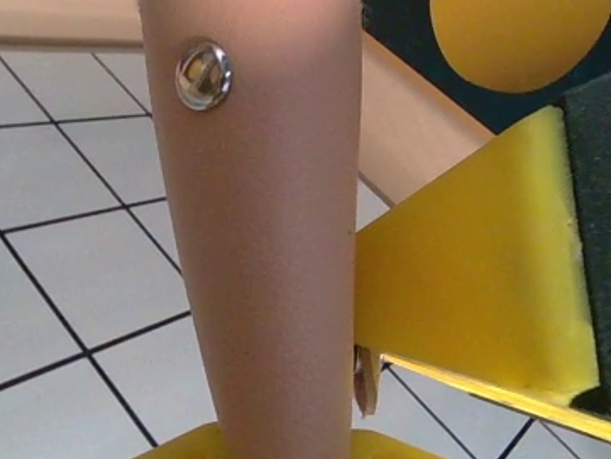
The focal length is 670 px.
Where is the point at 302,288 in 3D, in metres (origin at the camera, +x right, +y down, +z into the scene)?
(0.000, 0.006, 0.067)

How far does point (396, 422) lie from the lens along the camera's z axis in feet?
1.504

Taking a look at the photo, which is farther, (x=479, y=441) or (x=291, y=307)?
(x=479, y=441)

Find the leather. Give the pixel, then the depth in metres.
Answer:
(249, 234), 0.066 metres

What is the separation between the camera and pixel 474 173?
3.05 inches

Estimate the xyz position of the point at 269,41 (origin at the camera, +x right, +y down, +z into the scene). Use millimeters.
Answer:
(-4, -18, 65)

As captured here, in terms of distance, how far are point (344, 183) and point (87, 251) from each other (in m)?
0.389

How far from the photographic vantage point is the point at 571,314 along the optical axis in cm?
6.6

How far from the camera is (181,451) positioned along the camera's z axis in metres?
0.082

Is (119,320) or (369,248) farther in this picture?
(119,320)

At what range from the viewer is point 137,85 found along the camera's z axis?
62.3 centimetres

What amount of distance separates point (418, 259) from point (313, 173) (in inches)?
0.88

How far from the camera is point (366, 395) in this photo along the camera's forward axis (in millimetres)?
101

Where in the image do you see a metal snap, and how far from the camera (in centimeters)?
(203, 77), 6.5 centimeters

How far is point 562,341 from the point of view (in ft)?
0.217

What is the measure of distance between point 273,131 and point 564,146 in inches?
1.16

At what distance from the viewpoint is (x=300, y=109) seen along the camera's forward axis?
0.066 metres

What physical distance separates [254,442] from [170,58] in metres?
0.040

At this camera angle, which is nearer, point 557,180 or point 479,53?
point 557,180
